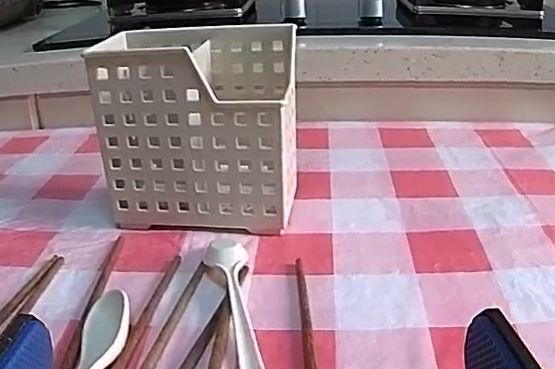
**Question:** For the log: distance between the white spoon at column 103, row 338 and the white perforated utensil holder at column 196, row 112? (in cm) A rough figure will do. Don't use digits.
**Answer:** seventeen centimetres

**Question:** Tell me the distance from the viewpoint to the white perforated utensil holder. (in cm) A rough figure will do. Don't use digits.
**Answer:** forty-one centimetres

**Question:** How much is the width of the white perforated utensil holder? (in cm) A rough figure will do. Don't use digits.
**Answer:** fifteen centimetres

